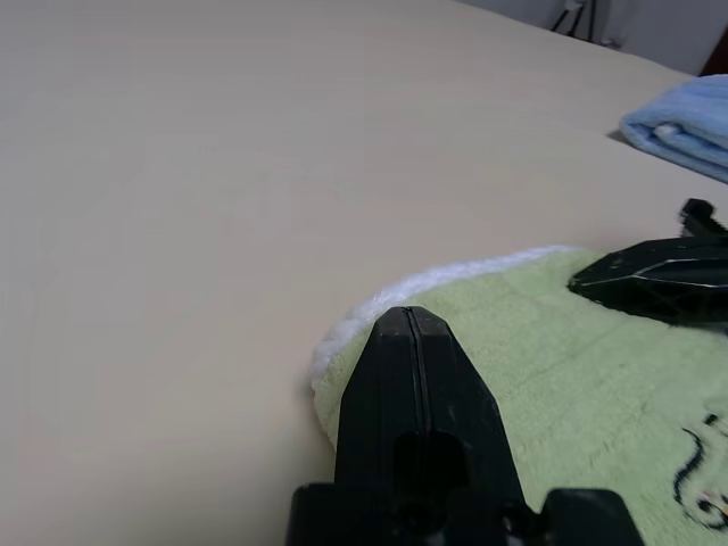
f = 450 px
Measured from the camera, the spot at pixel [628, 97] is 51.6 centimeters away.
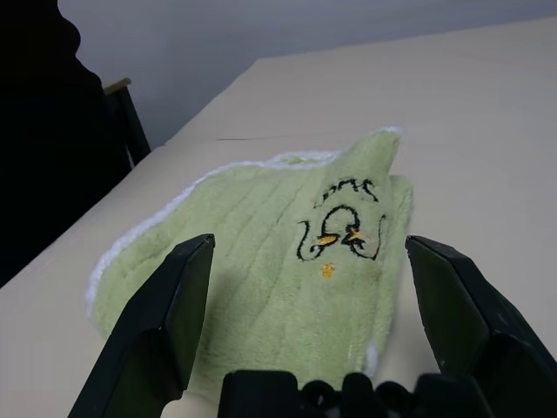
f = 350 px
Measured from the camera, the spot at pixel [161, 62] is 102.8 centimeters away.
